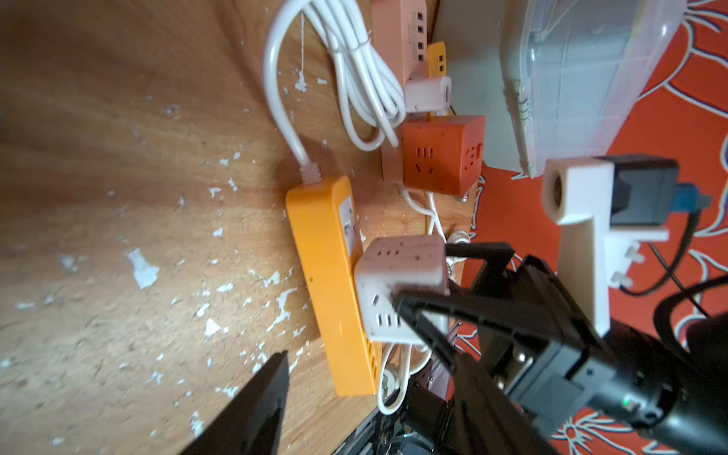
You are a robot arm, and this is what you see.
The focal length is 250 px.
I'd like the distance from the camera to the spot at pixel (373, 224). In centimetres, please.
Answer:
28.5 centimetres
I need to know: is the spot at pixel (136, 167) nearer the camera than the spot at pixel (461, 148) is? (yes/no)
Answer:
yes
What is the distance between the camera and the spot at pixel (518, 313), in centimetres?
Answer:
14.2 centimetres
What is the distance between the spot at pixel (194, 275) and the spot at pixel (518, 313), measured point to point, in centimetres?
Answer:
18.4 centimetres
